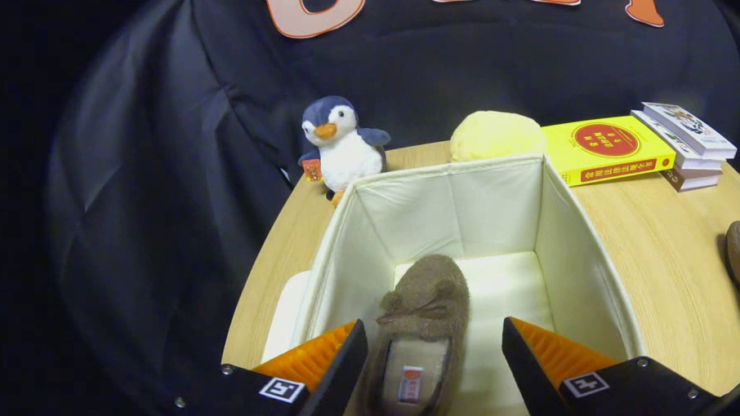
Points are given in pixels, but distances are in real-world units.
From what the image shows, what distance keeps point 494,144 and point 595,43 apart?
0.473 metres

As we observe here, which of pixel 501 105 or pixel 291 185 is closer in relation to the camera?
pixel 501 105

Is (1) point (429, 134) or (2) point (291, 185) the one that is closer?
(1) point (429, 134)

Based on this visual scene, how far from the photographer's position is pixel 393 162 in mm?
625

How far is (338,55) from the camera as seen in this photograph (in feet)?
1.877

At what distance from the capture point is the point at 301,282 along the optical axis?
0.401 m

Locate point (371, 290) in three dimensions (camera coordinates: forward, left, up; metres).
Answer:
(0.258, 0.002, -0.095)

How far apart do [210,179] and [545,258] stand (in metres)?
0.843

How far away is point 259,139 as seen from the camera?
807 millimetres

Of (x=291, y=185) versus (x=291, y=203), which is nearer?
(x=291, y=203)

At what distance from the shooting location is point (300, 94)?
2.267 ft

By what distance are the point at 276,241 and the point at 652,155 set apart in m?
0.731

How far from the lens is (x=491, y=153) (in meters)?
0.353

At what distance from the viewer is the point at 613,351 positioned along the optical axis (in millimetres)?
81

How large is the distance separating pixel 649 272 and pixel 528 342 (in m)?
0.289

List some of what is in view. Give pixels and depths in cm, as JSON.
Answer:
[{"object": "storage box", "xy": [467, 214], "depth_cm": 26.8}]

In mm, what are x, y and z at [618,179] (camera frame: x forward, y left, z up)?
(323, -435, 67)

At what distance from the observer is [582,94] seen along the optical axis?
447mm
